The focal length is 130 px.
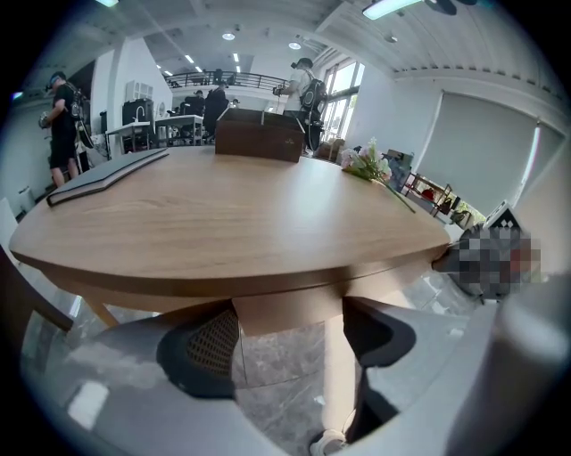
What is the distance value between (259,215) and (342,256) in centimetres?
6.3

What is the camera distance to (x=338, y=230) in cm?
8.2

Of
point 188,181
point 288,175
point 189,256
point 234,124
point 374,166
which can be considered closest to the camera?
point 189,256

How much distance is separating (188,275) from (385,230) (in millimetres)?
128

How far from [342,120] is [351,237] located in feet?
16.867

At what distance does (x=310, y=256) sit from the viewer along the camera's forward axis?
0.205 feet

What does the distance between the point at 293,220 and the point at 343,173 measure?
32.3 centimetres

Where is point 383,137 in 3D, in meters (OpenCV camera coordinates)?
(1.952, -2.011, 2.180)

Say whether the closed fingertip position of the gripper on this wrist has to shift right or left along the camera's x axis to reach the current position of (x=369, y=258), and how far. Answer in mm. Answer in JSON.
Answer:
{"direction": "right", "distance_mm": 37}

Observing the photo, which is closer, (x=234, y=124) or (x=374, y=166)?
(x=234, y=124)

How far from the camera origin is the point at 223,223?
0.082 m

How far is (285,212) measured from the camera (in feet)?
0.343

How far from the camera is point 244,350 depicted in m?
0.313

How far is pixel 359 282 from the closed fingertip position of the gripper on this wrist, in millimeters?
54

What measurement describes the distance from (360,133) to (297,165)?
3776 millimetres

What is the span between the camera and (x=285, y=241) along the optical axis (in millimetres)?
67

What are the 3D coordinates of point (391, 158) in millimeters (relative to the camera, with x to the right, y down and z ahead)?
(1584, -1162, 1691)

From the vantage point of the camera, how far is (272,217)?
0.096m

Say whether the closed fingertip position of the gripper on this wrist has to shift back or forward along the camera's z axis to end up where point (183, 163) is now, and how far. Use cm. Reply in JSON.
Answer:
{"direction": "forward", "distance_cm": 4.2}

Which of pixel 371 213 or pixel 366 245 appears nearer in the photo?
pixel 366 245

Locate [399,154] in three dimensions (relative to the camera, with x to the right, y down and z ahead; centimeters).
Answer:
(200.2, -144.2, 189.4)

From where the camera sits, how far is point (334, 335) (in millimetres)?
398

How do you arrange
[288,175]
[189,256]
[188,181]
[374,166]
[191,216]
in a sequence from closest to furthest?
1. [189,256]
2. [191,216]
3. [188,181]
4. [288,175]
5. [374,166]

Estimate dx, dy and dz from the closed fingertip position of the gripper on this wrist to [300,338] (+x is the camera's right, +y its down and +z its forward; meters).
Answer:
(0.022, 0.300, 0.267)

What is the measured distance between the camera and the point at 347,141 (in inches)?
123.34

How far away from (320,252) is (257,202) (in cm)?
6.2

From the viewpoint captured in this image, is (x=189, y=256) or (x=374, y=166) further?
(x=374, y=166)
